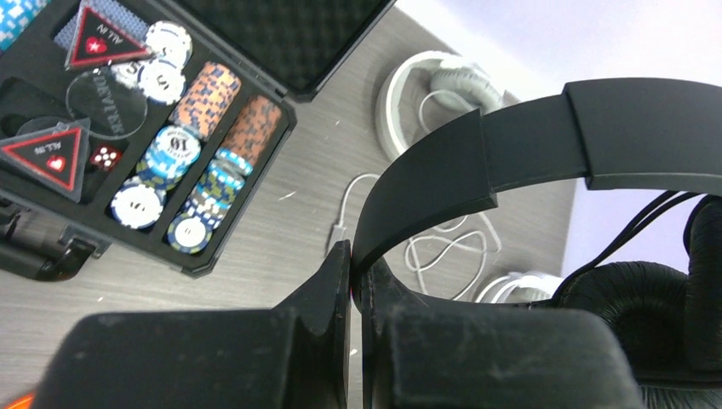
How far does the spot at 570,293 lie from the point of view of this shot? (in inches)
6.8 inches.

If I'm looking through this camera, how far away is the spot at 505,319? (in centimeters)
3.3 centimeters.

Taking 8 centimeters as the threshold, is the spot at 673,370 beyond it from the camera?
Yes.

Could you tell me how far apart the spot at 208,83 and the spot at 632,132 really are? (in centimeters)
35.6 centimeters.

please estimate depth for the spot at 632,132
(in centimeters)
6.7 centimeters.

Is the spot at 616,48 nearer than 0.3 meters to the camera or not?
No.

